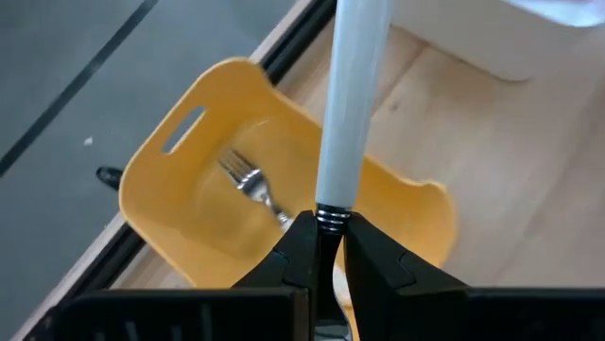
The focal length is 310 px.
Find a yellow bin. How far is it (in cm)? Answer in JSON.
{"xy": [213, 231], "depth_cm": 27.0}
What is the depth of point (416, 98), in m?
0.28
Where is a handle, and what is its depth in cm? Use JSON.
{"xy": [362, 14], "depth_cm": 8.8}
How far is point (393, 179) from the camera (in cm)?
21.6
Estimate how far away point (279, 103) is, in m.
0.25
